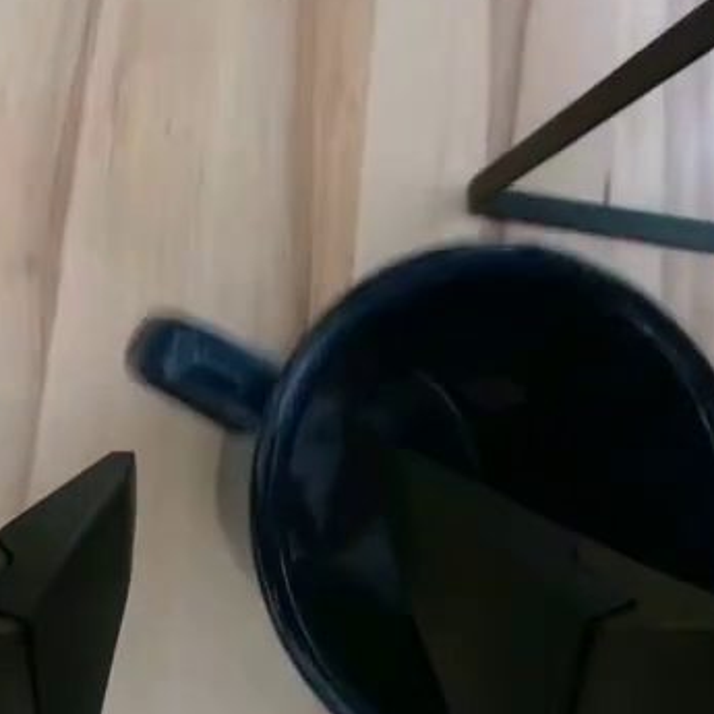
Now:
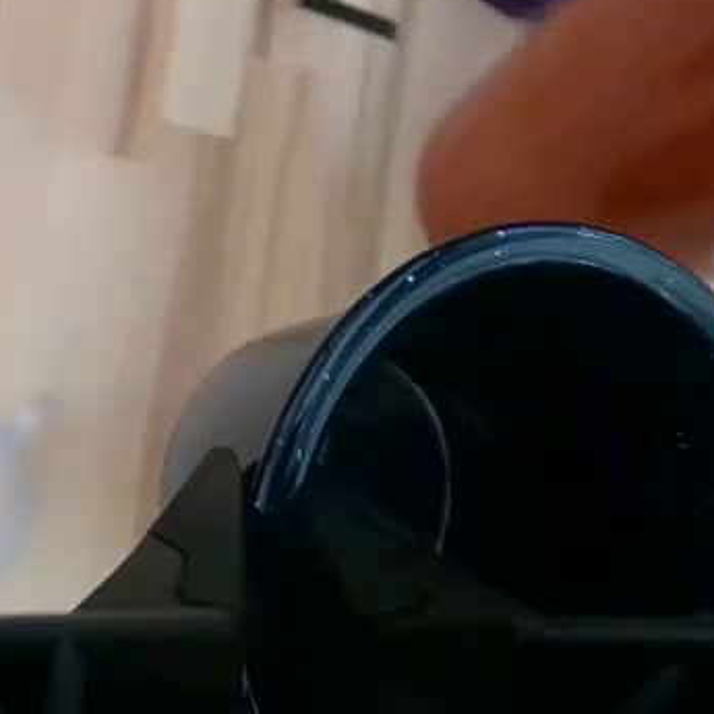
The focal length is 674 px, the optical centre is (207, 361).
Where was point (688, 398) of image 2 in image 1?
moved
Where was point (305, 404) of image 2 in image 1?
moved
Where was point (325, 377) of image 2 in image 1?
moved
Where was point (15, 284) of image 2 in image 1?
out of view
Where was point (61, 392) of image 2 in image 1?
out of view
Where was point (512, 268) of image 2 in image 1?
on the gripper
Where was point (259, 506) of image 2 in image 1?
on the gripper
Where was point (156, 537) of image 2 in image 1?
on the gripper
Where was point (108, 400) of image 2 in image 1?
out of view
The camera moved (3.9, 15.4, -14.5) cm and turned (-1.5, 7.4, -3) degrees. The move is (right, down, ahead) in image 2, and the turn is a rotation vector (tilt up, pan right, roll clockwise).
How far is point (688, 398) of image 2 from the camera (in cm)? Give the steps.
Same point in image 1: it moved, so can't triangulate
Estimated depth ≈ 12.3 cm
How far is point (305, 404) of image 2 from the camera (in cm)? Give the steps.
Same point in image 1: it moved, so can't triangulate
Estimated depth ≈ 9.3 cm
